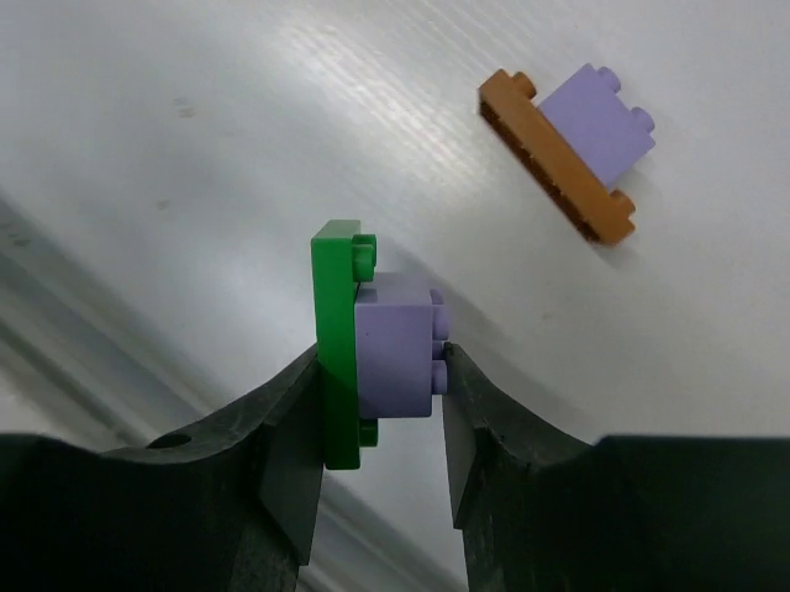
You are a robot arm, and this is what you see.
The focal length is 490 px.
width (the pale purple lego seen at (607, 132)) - 0.019 meters
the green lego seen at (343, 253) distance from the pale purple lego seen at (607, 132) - 0.089 meters
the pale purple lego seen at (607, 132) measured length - 0.031 meters
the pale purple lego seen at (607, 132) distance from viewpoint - 0.143 meters
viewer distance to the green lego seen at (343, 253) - 0.111 meters
